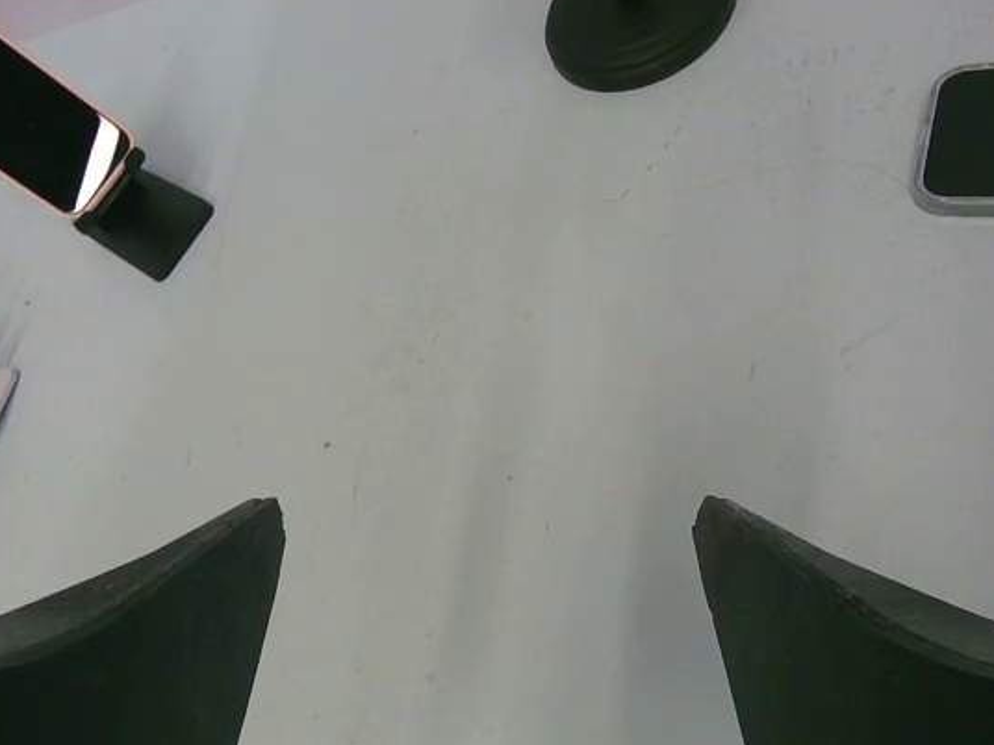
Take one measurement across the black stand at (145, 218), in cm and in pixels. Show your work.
Real size ~ 6.9 cm
Edges: (117, 255), (173, 183)
Size in the image = sqrt((173 - 117)**2 + (255 - 183)**2) = 91 px
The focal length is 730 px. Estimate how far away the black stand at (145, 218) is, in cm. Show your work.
Distance from the camera = focal length * real size / size in the image = 730 * 6.9 / 91 = 55.4 cm
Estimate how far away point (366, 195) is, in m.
0.469
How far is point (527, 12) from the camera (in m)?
0.470
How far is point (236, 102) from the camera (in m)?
0.570
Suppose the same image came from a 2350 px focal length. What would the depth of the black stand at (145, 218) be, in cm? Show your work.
Distance from the camera = focal length * real size / size in the image = 2350 * 6.9 / 91 = 178.2 cm
